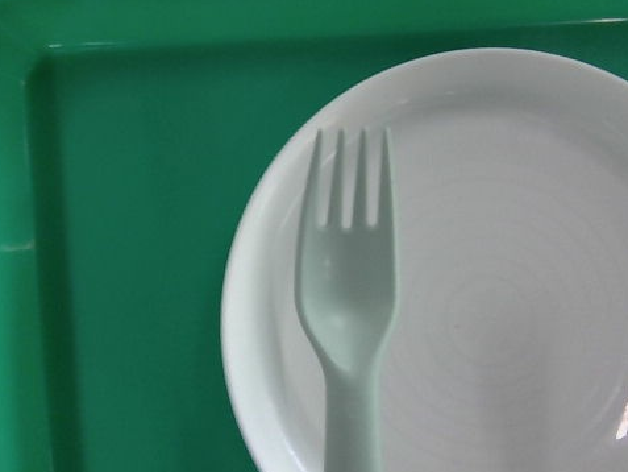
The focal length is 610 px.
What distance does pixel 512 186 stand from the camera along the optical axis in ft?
0.718

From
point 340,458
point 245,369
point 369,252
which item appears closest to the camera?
point 340,458

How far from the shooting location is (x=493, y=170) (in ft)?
0.717

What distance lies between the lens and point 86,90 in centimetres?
22.2

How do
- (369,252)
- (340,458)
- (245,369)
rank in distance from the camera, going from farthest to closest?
(245,369)
(369,252)
(340,458)

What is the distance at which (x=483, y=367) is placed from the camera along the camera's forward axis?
0.719 ft

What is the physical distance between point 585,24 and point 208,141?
0.479ft

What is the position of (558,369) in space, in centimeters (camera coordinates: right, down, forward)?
(8.7, 4.7, 21.9)

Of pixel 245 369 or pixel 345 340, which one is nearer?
pixel 345 340

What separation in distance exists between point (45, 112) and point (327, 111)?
105 mm

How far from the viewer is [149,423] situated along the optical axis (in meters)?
0.224

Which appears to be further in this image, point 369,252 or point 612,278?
point 612,278

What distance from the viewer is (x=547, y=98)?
212 millimetres

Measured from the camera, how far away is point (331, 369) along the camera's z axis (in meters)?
0.162

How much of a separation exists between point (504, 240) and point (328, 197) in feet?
0.221

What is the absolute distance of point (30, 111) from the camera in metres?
0.221

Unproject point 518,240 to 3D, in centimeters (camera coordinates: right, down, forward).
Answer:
(7.3, 0.2, 21.9)

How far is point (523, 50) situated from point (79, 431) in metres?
0.205

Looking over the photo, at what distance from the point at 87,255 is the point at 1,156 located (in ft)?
0.147

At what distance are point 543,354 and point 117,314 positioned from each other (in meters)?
0.153

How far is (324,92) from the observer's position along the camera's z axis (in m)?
0.224

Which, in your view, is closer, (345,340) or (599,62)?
(345,340)

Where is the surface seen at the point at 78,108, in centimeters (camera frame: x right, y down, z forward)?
(-8.7, -4.7, 22.2)
